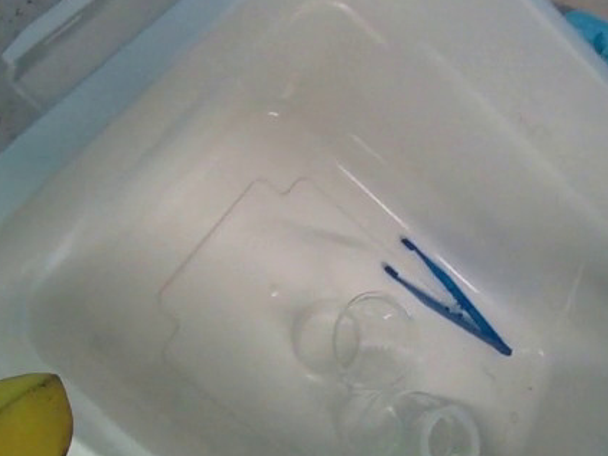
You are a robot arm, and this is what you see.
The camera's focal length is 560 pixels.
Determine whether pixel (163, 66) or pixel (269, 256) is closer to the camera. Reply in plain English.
Pixel (163, 66), I think.
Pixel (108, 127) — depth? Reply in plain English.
16 cm.
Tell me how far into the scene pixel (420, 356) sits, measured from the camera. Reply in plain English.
Pixel (420, 356) sits about 36 cm away.
